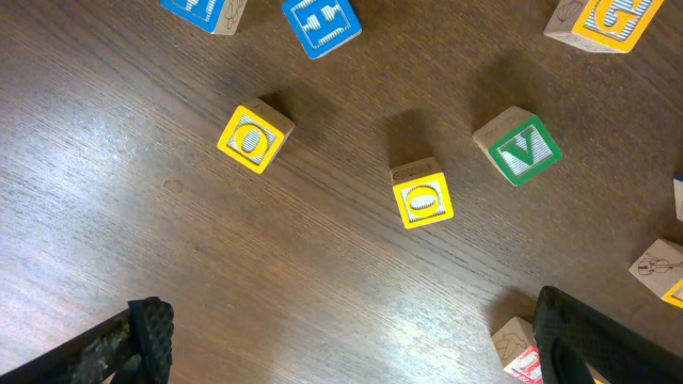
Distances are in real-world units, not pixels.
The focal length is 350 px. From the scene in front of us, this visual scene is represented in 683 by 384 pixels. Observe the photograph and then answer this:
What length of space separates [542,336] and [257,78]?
19.5 cm

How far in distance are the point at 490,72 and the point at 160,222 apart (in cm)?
24.9

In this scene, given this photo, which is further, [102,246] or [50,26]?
[102,246]

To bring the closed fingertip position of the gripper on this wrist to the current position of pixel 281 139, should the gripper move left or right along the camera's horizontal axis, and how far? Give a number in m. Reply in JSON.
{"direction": "left", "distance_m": 0.033}

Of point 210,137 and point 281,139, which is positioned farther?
point 210,137

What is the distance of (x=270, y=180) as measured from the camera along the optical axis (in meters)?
0.239

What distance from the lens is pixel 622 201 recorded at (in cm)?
22.5

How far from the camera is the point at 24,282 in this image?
29.6 centimetres

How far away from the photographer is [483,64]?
0.655 ft

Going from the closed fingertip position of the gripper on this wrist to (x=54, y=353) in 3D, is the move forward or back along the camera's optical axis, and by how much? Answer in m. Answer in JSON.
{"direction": "back", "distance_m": 0.031}

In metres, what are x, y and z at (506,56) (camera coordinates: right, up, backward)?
(0.094, 0.078, -0.197)

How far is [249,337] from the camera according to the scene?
300 mm

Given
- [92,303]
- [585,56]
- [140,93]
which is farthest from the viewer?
[92,303]

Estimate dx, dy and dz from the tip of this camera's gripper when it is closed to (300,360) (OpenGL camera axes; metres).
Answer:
(-0.035, -0.115, -0.211)

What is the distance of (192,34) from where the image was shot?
0.206 metres

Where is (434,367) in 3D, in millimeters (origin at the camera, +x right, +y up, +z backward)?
(80, -151, -296)

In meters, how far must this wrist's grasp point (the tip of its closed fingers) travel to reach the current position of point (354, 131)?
0.145

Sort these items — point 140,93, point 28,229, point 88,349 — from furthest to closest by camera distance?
point 28,229
point 140,93
point 88,349

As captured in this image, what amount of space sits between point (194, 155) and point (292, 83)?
0.085 metres

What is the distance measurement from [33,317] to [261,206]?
0.254 meters

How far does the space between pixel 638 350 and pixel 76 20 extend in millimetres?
291

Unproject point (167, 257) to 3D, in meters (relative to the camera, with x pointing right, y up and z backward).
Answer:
(-0.138, -0.052, -0.273)

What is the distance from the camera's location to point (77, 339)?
68 millimetres

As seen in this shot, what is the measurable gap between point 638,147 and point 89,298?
42.8 cm

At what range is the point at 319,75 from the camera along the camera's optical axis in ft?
0.687

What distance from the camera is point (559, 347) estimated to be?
0.078 meters

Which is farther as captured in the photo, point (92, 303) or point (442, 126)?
point (92, 303)
